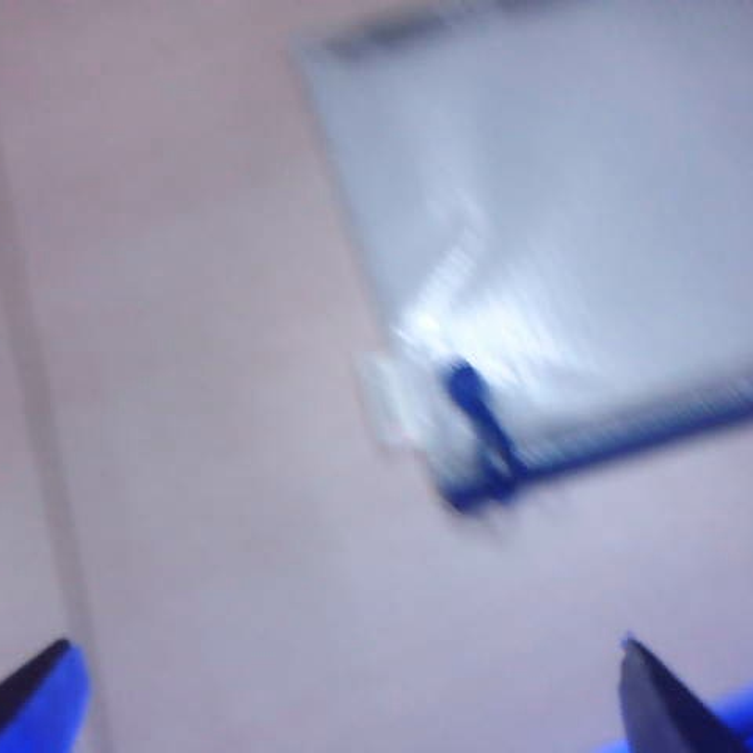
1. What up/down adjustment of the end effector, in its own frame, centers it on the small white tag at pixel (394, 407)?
Down: 7 centimetres.
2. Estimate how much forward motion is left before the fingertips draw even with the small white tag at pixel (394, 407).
About 18 centimetres.
